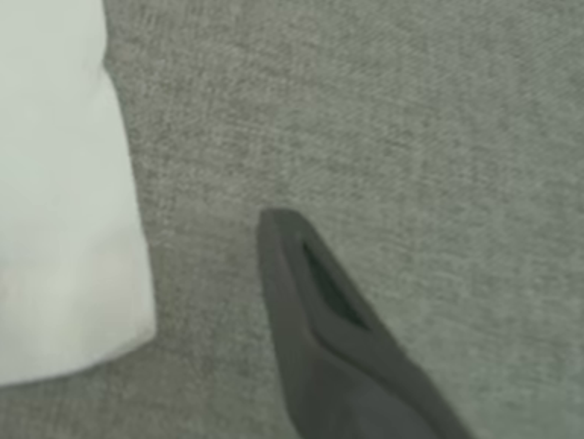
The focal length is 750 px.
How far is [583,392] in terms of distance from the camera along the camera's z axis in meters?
0.12

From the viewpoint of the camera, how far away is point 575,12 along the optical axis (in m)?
0.16

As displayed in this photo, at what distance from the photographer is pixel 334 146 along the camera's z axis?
125mm

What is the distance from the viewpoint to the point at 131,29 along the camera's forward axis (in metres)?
0.12

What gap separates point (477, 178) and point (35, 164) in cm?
7.1

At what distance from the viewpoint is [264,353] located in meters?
0.11

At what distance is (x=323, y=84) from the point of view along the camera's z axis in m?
0.13

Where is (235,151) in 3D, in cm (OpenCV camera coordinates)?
(-0.8, -1.0, 11.8)

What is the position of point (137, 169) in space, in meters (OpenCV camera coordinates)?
(-0.022, -0.007, 0.111)

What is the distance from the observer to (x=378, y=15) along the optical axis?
0.14 meters

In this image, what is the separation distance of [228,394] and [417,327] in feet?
0.10

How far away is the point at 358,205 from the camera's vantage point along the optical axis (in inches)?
4.82

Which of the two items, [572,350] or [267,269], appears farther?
[572,350]

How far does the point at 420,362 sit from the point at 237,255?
0.03 meters

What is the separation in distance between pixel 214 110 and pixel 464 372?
0.05 metres

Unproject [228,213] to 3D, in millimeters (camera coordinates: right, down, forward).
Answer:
(-9, -1, 114)

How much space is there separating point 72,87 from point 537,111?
8.1 cm

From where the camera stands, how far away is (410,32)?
0.460ft

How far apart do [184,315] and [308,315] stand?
23 mm

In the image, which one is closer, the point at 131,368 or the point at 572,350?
the point at 131,368

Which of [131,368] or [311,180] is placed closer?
[131,368]
